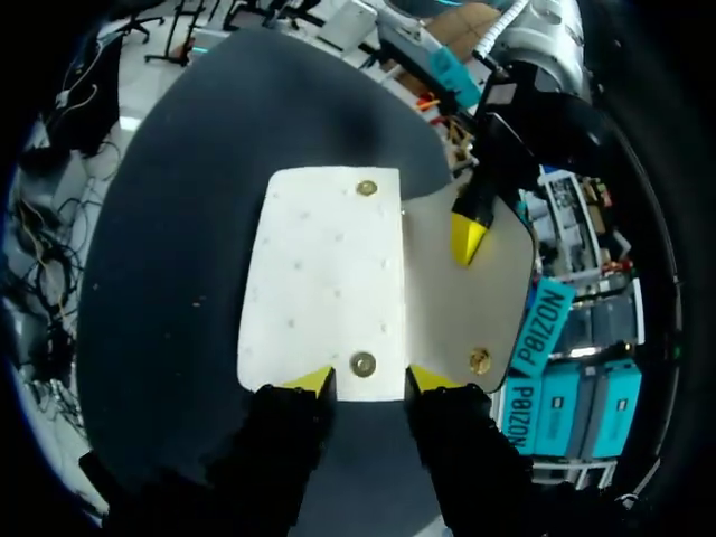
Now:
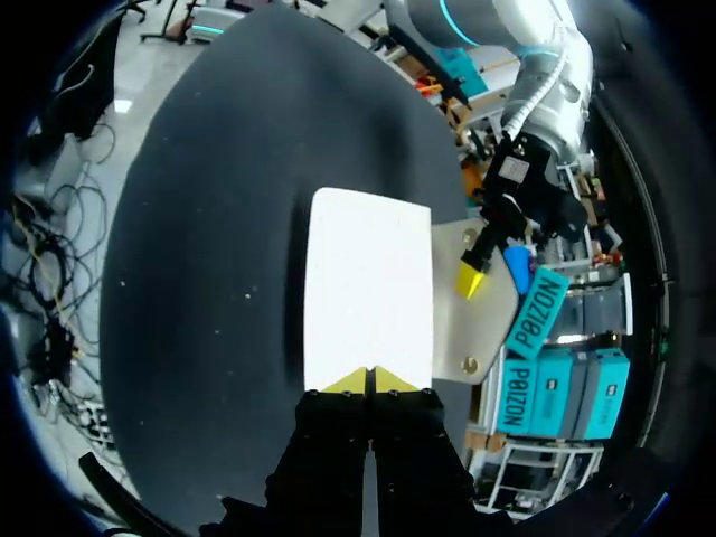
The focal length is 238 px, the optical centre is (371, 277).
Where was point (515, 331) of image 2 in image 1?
[518, 348]
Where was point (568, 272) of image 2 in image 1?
[578, 284]
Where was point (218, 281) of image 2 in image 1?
[172, 288]
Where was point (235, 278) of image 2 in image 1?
[187, 285]
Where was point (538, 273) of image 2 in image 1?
[541, 285]
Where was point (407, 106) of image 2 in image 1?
[389, 116]
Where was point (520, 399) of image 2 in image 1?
[524, 419]
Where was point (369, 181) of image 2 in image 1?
hidden
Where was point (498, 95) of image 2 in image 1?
hidden
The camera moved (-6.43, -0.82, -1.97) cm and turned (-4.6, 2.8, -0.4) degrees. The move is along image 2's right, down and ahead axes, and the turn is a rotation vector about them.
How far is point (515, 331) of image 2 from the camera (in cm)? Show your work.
Same point in image 1: (518, 348)
Lens distortion: too large to triangulate
Estimated depth ≈ 80.2 cm
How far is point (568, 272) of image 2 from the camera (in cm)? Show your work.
Same point in image 1: (578, 284)
Lens distortion: too large to triangulate
Estimated depth ≈ 186.9 cm
